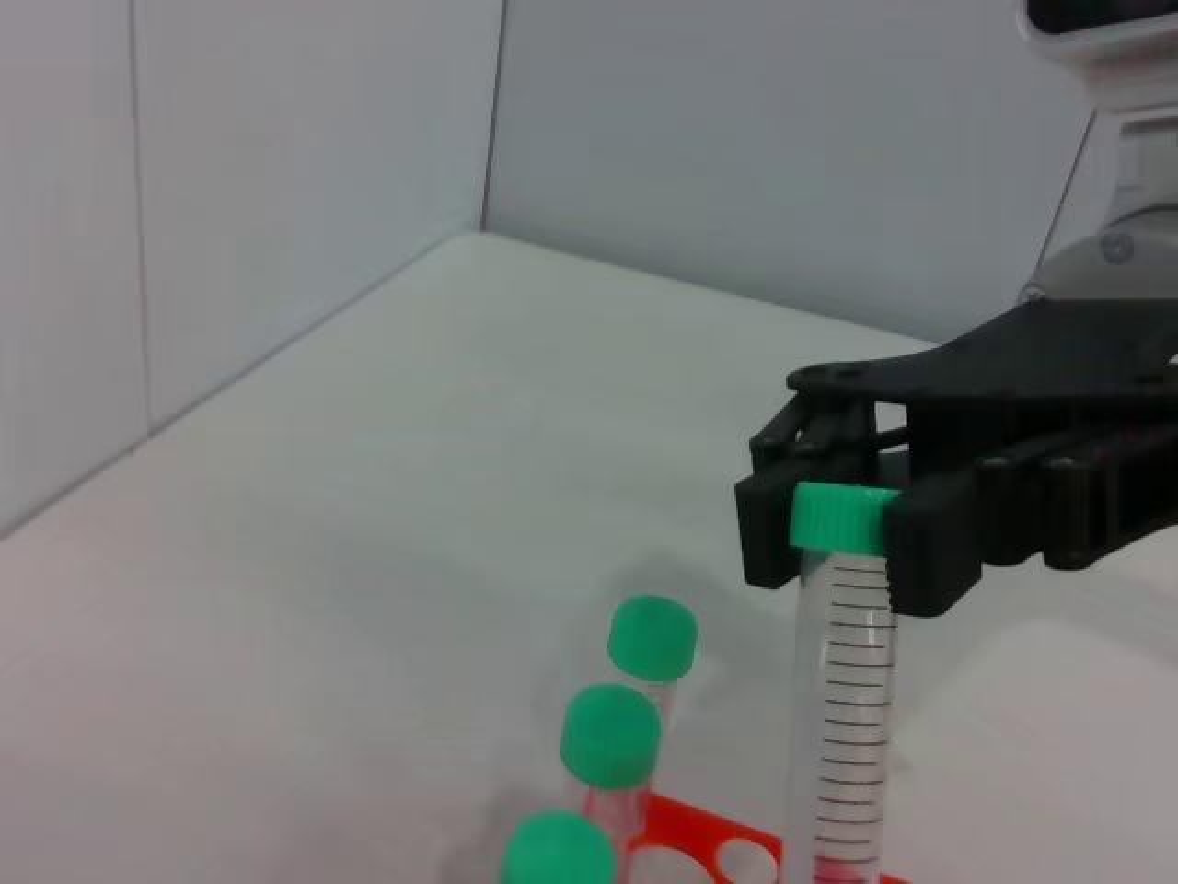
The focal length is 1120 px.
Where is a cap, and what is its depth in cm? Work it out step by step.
Pixel: (612, 735)
Edges: (602, 786), (619, 685)
Apparent size = √((619 - 602)² + (786 - 685)²) = 102 px
Actual size ≈ 2.3 cm
Distance from the camera = focal length · actual size / apparent size = 1120 · 2.3 / 102 = 25.3 cm
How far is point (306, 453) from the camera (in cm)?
52.1
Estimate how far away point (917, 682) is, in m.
0.454
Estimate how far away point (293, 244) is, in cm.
57.8
